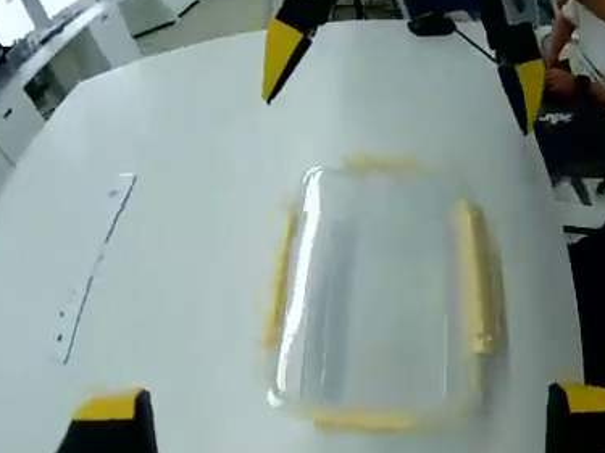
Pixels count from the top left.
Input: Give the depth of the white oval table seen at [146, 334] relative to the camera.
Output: I'd say 32.9 cm.
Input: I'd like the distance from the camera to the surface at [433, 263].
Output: It's roughly 29.8 cm from the lens.
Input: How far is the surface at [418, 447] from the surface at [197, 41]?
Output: That's roughly 322.4 cm.
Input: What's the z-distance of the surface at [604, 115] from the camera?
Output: Estimated at 60.2 cm.
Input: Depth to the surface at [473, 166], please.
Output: Roughly 34.7 cm.
